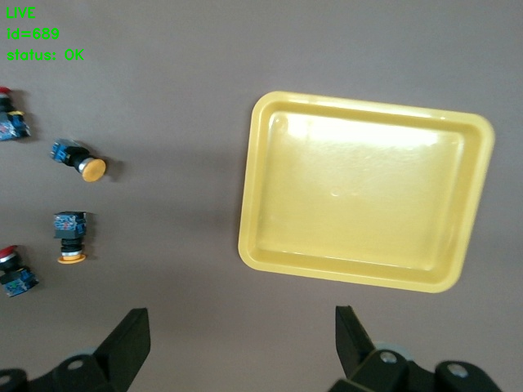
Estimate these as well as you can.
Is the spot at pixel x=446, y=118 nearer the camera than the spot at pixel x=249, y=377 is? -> yep
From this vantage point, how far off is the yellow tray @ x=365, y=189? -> 18.7 inches
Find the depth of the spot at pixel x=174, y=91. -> 18.4 inches
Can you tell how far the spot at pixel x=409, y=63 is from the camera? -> 17.3 inches
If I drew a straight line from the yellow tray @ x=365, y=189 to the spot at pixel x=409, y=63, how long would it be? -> 7.4 inches
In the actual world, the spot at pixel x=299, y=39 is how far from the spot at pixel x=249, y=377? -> 21.6 inches
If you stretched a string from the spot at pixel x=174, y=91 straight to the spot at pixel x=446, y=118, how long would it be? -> 15.2 inches
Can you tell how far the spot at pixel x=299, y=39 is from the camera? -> 17.4 inches
